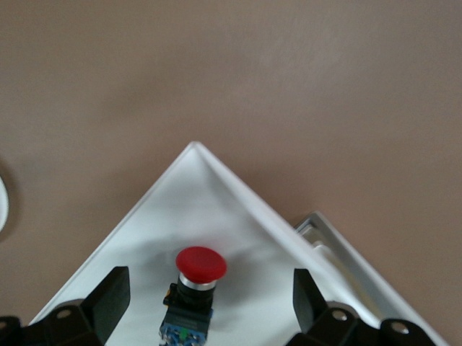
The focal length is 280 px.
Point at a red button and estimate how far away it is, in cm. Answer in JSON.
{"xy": [201, 263], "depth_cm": 20.4}
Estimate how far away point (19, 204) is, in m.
0.385
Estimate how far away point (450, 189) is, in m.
0.361
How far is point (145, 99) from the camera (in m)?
0.355
